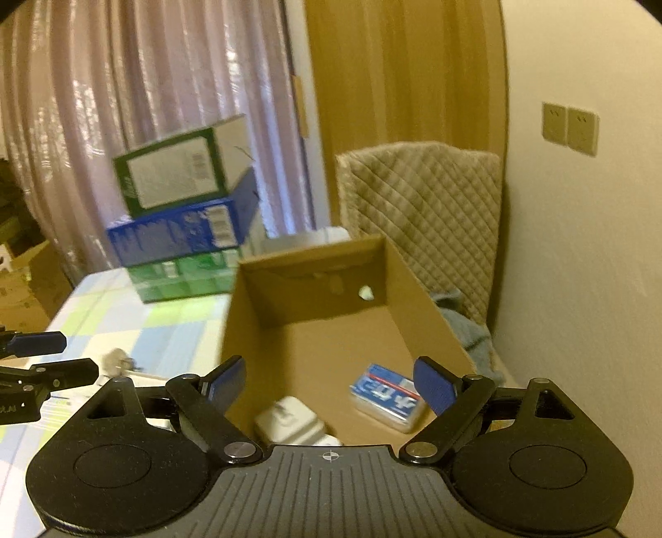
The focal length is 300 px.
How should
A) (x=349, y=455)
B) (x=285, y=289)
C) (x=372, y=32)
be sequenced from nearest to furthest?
(x=349, y=455), (x=285, y=289), (x=372, y=32)

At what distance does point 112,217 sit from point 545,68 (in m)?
1.959

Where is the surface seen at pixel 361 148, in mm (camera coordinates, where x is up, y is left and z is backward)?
(310, -71, -649)

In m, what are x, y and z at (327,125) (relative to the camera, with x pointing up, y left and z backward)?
(0.351, 0.005, -0.612)

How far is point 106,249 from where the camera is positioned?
1502 mm

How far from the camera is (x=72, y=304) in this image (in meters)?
0.618

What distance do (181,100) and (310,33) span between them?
100.4cm

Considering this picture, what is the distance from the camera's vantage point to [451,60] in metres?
0.541

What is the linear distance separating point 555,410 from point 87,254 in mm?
2117

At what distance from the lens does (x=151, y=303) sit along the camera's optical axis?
0.584m

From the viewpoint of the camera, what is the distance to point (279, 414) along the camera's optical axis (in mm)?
313

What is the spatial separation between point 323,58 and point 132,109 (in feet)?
3.749

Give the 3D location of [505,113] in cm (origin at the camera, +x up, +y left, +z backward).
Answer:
(45.1, -45.8, -61.9)

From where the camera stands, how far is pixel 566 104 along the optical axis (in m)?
0.418

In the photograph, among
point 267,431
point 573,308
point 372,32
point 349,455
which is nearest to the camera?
point 349,455

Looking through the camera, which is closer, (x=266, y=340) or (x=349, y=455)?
(x=349, y=455)

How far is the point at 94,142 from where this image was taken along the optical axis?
3.760 ft

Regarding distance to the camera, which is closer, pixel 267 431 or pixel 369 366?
pixel 267 431

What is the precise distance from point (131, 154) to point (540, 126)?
84.1cm

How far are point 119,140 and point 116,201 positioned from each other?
0.346m

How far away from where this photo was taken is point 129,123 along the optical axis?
3.599 ft

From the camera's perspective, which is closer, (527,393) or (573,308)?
(527,393)

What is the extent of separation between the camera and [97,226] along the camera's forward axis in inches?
55.38
